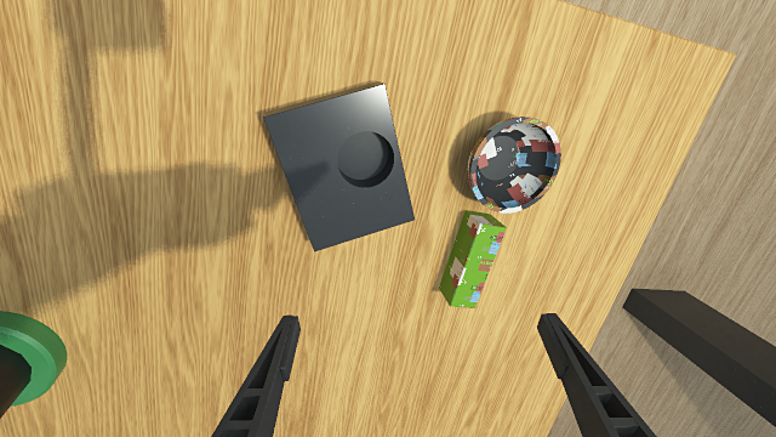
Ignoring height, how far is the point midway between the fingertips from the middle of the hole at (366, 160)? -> 0.6 in.
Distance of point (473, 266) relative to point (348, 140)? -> 6.5 in.
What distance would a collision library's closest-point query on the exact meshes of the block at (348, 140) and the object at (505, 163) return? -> 2.1 in.
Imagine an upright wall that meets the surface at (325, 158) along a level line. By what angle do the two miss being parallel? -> 90°.
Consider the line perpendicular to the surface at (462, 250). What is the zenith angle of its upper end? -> 89°.
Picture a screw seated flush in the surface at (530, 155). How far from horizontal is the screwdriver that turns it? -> 39°.
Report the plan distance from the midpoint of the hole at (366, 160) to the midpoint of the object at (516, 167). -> 5.2 in.
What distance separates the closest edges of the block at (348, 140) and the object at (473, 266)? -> 2.3 in.
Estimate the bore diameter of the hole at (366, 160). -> 1.8 in.
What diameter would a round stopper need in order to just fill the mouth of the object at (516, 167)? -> 3.0 in.
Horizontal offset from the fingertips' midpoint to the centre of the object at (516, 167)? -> 5.8 in.
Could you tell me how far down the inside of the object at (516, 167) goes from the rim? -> 1.2 in.
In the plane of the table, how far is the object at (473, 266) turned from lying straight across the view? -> 76°.
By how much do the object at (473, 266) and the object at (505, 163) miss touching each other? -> 0.5 in.
